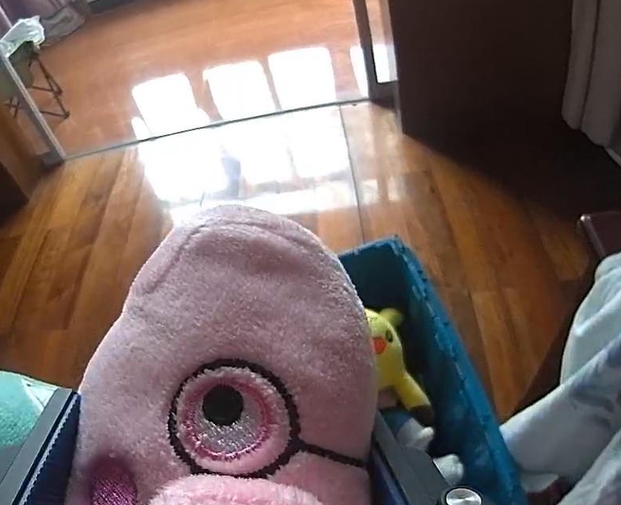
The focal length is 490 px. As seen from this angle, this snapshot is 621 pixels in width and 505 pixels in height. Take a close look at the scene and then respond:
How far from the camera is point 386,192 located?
1.42 meters

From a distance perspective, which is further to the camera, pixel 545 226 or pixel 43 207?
pixel 43 207

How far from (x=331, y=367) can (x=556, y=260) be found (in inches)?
49.72

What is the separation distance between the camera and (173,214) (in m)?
1.51

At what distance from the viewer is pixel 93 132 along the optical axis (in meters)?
1.98

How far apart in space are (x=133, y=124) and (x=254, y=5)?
1.24 meters

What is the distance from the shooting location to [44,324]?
128.7 centimetres

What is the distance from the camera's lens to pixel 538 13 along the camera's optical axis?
4.045 ft

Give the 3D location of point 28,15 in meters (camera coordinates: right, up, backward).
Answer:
(-1.982, 1.808, -2.865)

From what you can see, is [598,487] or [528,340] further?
[528,340]

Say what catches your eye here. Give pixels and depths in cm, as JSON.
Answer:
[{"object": "yellow Pikachu plush", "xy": [396, 351], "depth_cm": 74.5}, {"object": "blue container", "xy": [447, 359], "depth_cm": 73.8}]

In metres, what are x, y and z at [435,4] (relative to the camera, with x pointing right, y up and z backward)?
(0.386, 0.700, -1.244)

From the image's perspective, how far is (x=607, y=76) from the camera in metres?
1.21

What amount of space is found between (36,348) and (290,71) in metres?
1.49

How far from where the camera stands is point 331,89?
183.9 cm

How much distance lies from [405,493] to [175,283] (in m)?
0.06

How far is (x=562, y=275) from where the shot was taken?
1141 millimetres

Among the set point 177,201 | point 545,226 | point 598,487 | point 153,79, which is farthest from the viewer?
point 153,79
